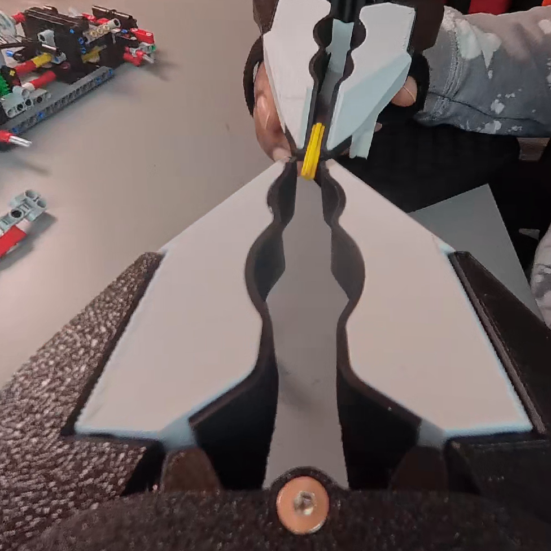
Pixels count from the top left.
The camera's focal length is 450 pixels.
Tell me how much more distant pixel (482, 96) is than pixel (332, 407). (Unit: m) About 0.089 meters.
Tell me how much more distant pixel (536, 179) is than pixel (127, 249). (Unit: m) About 0.139 meters.
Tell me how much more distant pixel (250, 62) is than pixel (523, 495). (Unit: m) About 0.165 meters.
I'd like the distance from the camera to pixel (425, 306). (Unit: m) About 0.083 meters.
